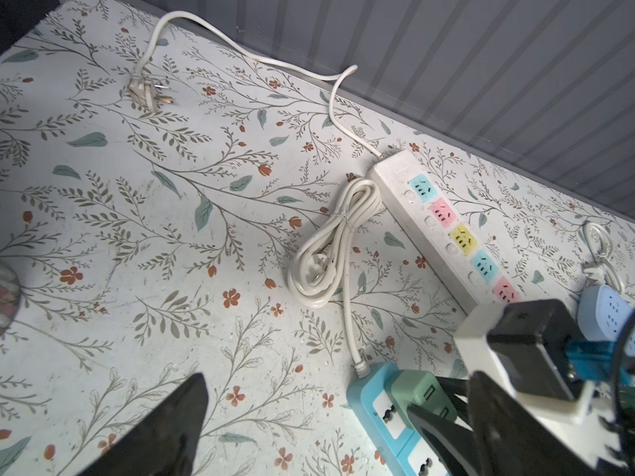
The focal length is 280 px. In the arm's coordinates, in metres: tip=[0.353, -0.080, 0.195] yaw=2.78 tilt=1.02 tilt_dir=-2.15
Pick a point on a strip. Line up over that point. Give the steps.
Strip: pixel (368, 393)
Where the gripper would land: (265, 395)
Offset right in the image ≈ 0.086 m
Offset up in the image ≈ 0.002 m
Image right, in the arm's axes = (cos(yaw), sin(yaw)) = (cos(2.78), sin(2.78)) = (-0.935, 0.354)
Image up, in the arm's axes = (-sin(yaw), cos(yaw)) = (-0.354, -0.935)
Move = offset right * image right + offset up * image up = 0.086 * (-0.935, 0.354) + 0.002 * (-0.354, -0.935) = (-0.081, 0.029) m
Goal = tip + move = (0.353, -0.080) + (-0.081, 0.029) = (0.272, -0.051) m
Length of the move = sqrt((-0.081)^2 + 0.029^2) = 0.086 m
Lined up before the move (within 0.02 m)? 0.086 >= 0.02, so no
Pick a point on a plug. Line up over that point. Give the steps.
Plug: pixel (415, 389)
Where the gripper would land: (265, 395)
Offset right in the image ≈ 0.106 m
Offset up in the image ≈ 0.003 m
Image right, in the arm's axes = (cos(yaw), sin(yaw)) = (cos(2.78), sin(2.78)) = (-0.935, 0.354)
Image up, in the arm's axes = (-sin(yaw), cos(yaw)) = (-0.354, -0.935)
Move = offset right * image right + offset up * image up = 0.106 * (-0.935, 0.354) + 0.003 * (-0.354, -0.935) = (-0.100, 0.035) m
Goal = tip + move = (0.353, -0.080) + (-0.100, 0.035) = (0.253, -0.045) m
Length of the move = sqrt((-0.100)^2 + 0.035^2) = 0.106 m
Lined up before the move (within 0.02 m)? 0.106 >= 0.02, so no
